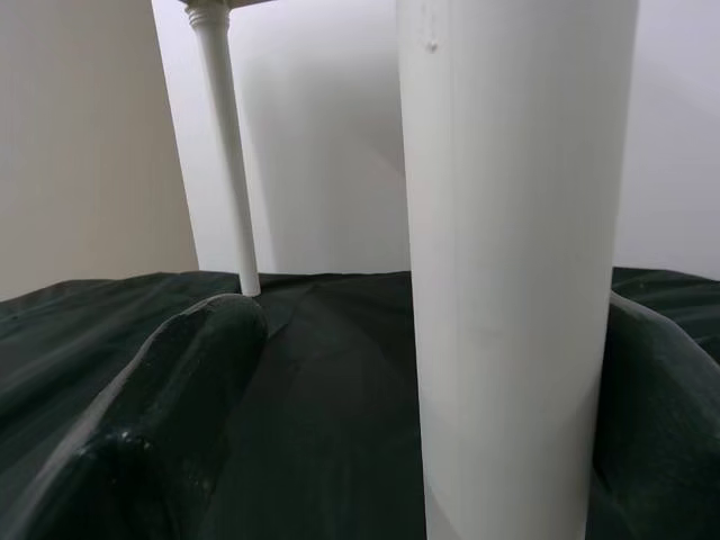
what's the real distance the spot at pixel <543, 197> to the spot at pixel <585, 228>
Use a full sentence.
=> The distance of the spot at pixel <543, 197> from the spot at pixel <585, 228> is about 0.8 cm.
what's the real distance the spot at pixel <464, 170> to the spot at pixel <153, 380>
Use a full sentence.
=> The distance of the spot at pixel <464, 170> from the spot at pixel <153, 380> is about 5.2 cm.
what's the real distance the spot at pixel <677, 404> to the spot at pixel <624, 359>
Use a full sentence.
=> The distance of the spot at pixel <677, 404> from the spot at pixel <624, 359> is about 1.1 cm.
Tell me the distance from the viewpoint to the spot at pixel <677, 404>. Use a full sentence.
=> Measured from the camera, the spot at pixel <677, 404> is 6.0 cm away.
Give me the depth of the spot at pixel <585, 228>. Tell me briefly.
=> The depth of the spot at pixel <585, 228> is 6.2 cm.
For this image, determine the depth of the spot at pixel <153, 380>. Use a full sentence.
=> From the viewpoint of this photo, the spot at pixel <153, 380> is 6.3 cm away.
